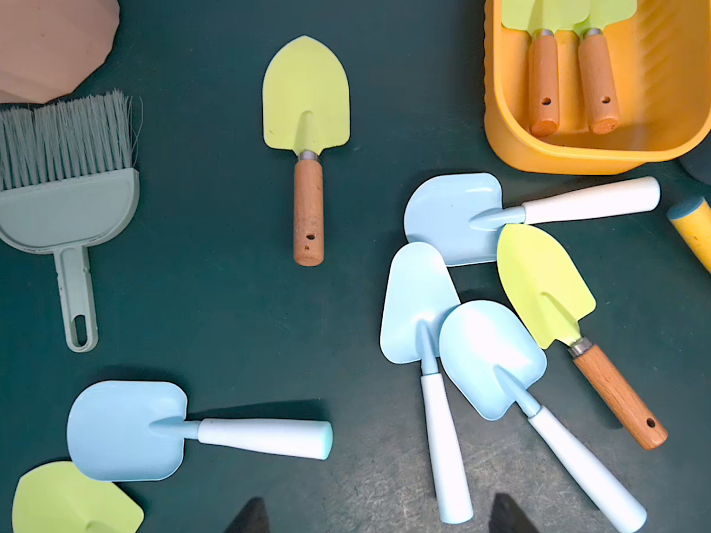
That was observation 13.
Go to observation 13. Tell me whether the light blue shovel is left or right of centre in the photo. right
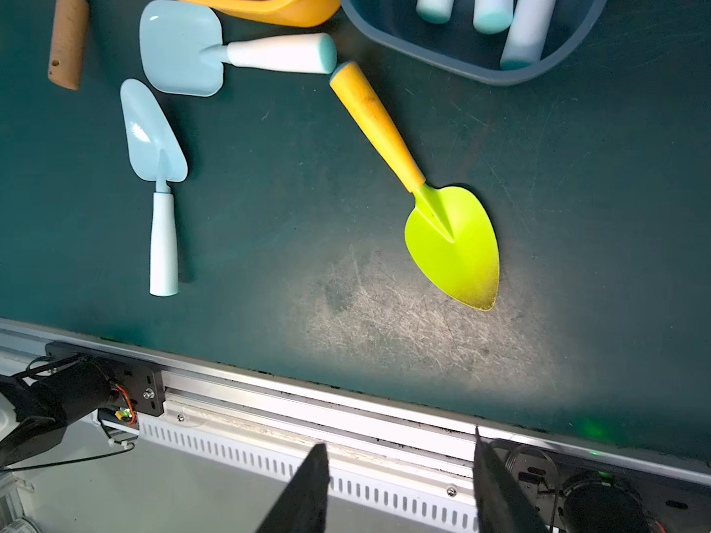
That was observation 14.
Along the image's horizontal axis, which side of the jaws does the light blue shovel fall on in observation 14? left
